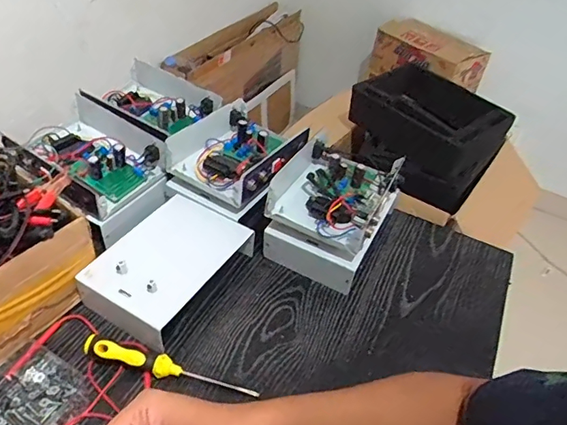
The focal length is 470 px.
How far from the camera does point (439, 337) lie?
674 millimetres

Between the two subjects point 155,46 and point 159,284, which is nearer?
point 159,284

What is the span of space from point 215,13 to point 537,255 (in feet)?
5.22

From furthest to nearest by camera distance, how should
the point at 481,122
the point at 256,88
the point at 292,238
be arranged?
the point at 256,88 > the point at 481,122 > the point at 292,238

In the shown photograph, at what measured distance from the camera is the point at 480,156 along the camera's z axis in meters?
0.91

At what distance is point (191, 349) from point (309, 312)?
0.17 metres

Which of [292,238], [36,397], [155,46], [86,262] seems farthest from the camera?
[155,46]

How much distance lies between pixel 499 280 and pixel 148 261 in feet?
1.79

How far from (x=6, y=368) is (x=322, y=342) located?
0.39m

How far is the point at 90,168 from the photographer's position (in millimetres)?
695

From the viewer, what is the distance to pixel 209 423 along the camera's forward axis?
14.75 inches

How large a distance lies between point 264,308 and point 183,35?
4.406 feet

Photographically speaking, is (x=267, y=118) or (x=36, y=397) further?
(x=267, y=118)

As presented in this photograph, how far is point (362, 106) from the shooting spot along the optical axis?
3.179 ft

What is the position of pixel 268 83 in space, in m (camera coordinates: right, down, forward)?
(-0.065, -0.570, 2.074)

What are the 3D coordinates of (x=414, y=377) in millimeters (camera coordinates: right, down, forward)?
(133, 168, 482)

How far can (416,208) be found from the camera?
839 mm

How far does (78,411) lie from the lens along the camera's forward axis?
52.2 cm

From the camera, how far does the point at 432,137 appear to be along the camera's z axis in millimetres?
903

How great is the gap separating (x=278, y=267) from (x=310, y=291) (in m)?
0.06

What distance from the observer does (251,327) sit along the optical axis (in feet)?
2.08

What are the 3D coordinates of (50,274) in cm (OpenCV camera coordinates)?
(-28.1, 7.5, 55.7)

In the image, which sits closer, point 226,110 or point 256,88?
point 226,110
